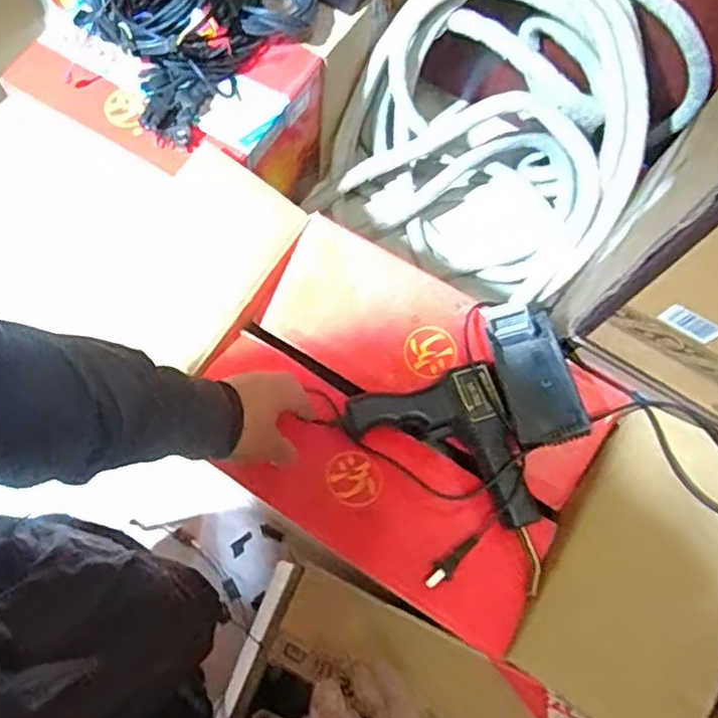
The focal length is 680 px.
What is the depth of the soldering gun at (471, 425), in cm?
65.4
